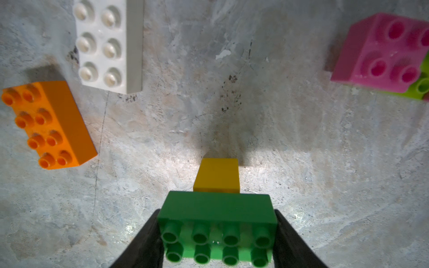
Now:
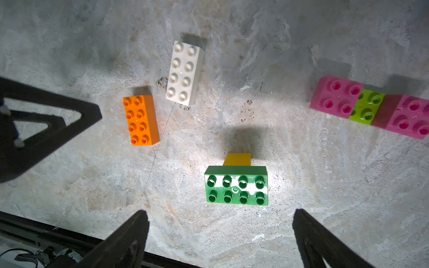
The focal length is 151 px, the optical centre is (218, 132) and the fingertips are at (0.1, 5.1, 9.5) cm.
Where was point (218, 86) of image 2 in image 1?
[178, 55]
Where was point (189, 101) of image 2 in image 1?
[127, 85]
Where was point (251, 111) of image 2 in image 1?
[236, 93]
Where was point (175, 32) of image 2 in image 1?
out of view
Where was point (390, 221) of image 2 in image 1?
[422, 221]
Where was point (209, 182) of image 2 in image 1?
[166, 234]
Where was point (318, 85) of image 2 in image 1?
[348, 37]
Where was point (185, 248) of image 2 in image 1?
out of view
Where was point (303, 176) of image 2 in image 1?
[316, 180]
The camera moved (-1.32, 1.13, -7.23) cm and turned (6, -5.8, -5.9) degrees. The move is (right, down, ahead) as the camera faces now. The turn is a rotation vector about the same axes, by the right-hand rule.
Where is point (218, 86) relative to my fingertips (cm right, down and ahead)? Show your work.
Match in image 1: (178, 55)
Lens distortion: small
With the camera's turn undone = (178, 55) rotated by (-6, 5.8, 5.9) degrees = (202, 73)
Shift in x = 202 − 218 = -16 px
Pixels from centre = 202 − 218 = -16 px
Depth = (focal length × move right − pixels from centre × move ahead) ÷ shift = (151 × (-1.32) − (-16) × (-7.23)) ÷ (-16) = (-199.32 − 115.68) ÷ (-16) = -315 ÷ (-16) = 19.7 cm
Right of the camera ≈ 0.0 cm
Down from the camera ≈ -5.6 cm
From the fingertips = (right, down, depth) − fingertips = (0.0, -5.6, 19.7) − (0.1, 5.1, 9.5) = (-0.1, -10.7, 10.2) cm
If I closed now, would that point be between the fingertips? no
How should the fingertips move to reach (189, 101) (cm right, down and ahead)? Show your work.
Match in image 1: (127, 85)
Lens distortion: small
With the camera's turn undone = (127, 85) rotated by (-6, 5.8, 5.9) degrees = (153, 96)
Shift in x = 153 − 189 = -36 px
Pixels from centre = 153 − 218 = -65 px
Depth = (focal length × move right − pixels from centre × move ahead) ÷ shift = (151 × (-1.32) − (-65) × (-7.23)) ÷ (-36) = (-199.32 − 469.95) ÷ (-36) = -669.27 ÷ (-36) = 18.6 cm
Right of the camera ≈ -3.5 cm
Down from the camera ≈ -3.6 cm
From the fingertips = (right, down, depth) − fingertips = (-3.5, -3.6, 18.6) − (0.1, 5.1, 9.5) = (-3.6, -8.7, 9.1) cm
If I closed now, would that point be between the fingertips? no
